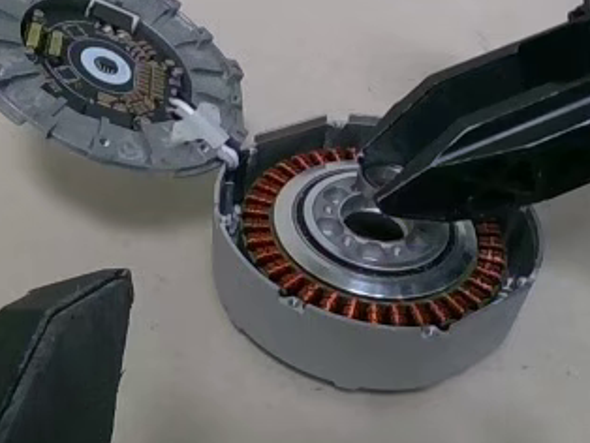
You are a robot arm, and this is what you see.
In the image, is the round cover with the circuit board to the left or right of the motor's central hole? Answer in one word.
Left
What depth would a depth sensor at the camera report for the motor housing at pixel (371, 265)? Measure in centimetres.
~19 cm
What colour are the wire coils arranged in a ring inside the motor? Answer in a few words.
Copper orange
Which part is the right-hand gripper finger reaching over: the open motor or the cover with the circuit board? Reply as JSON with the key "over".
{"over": "open motor"}
